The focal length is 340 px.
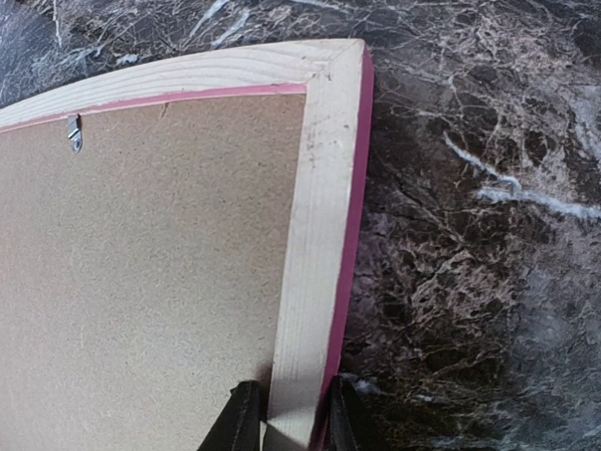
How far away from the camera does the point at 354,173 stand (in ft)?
0.303

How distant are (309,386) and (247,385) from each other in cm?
1.8

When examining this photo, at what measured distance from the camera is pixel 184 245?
114mm

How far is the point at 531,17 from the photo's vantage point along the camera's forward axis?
7.9 cm

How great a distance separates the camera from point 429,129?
0.300 ft

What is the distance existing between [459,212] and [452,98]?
0.034 m

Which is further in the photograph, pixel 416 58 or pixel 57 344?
pixel 57 344

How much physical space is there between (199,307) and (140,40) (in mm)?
125

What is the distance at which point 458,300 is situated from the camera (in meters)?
0.088

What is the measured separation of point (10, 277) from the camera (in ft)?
0.515

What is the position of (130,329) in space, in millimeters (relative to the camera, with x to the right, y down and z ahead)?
(-68, 42, 121)

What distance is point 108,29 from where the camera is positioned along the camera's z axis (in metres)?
0.144

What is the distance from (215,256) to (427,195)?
69mm

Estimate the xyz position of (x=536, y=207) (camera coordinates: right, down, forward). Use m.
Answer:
(0.067, -0.005, 0.080)

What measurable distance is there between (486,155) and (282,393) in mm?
92

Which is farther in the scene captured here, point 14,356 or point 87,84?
point 14,356

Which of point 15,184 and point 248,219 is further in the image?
point 15,184

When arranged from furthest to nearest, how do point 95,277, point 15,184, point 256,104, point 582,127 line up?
point 15,184, point 95,277, point 256,104, point 582,127

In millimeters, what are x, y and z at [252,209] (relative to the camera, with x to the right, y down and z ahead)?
(-15, -5, 107)

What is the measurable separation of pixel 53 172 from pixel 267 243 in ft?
0.417

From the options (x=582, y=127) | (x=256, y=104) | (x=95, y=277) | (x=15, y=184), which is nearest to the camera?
(x=582, y=127)

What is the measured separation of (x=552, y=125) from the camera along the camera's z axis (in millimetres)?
78

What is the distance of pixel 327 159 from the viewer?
9.5cm
